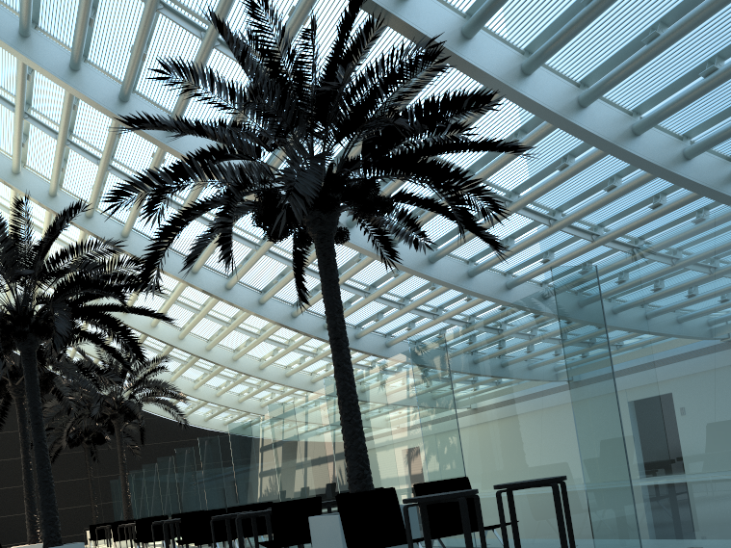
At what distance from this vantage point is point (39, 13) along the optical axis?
15.6 m

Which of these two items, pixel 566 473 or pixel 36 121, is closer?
pixel 566 473

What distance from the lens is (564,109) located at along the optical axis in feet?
39.8

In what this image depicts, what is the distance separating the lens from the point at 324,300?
10.6m

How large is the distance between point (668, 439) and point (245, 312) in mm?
17714

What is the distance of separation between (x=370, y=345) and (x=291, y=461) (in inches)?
348

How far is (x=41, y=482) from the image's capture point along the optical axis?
539 inches

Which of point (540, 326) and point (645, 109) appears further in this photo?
point (645, 109)

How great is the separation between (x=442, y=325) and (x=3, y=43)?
12188 mm

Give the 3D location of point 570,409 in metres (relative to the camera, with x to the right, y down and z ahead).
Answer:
(2.02, 1.33, 8.21)

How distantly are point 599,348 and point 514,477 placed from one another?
83.0 inches

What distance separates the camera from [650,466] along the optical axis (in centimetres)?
722

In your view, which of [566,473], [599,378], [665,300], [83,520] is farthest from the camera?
[83,520]

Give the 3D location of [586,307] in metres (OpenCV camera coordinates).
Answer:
(2.00, 0.31, 7.74)

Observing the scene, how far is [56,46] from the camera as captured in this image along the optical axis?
15.9m

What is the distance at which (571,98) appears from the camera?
12.2m

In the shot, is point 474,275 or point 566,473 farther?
point 474,275

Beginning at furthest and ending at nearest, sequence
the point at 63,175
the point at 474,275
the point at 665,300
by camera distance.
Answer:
the point at 63,175 → the point at 474,275 → the point at 665,300

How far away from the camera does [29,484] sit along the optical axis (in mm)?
18833

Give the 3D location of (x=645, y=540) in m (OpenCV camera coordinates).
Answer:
(2.51, 2.35, 7.24)

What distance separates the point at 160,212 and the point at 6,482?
29315 mm

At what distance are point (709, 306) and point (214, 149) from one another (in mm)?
6655

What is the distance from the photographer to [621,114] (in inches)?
494
